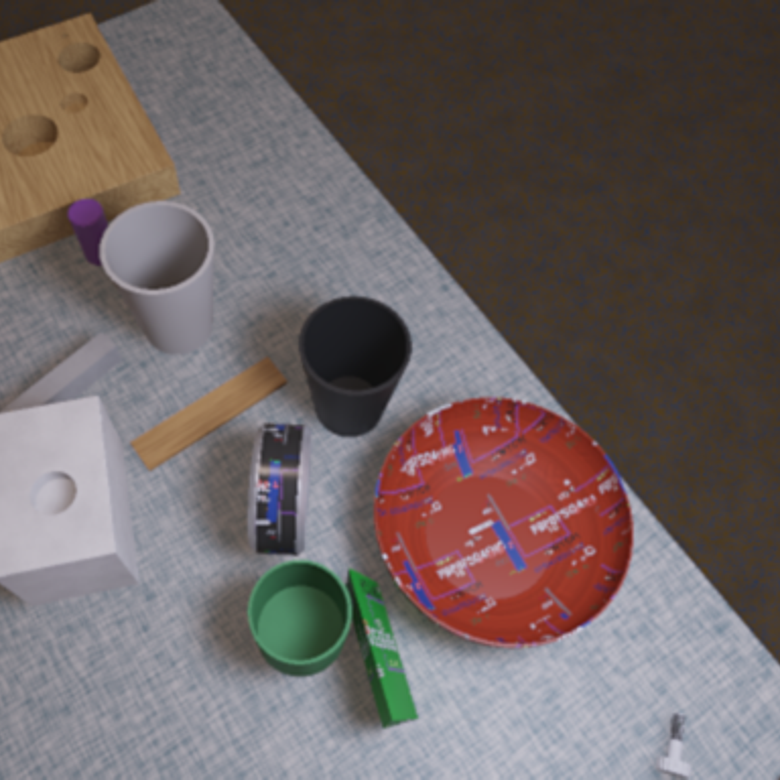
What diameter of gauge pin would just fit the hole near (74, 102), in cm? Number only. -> 2.3
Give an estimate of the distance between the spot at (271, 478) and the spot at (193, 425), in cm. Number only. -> 12.1
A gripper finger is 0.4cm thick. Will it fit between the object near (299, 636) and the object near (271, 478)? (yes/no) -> Yes.
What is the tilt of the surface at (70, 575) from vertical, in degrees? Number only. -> 0
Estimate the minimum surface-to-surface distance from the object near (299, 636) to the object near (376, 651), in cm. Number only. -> 0.4
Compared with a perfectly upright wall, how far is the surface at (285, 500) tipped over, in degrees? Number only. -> 61
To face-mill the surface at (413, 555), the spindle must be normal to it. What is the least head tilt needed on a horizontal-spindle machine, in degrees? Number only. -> 57
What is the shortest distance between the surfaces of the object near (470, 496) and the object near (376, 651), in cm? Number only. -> 1.5
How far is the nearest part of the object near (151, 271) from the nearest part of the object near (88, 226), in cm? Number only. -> 5.0
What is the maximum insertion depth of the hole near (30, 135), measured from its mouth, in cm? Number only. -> 3.2
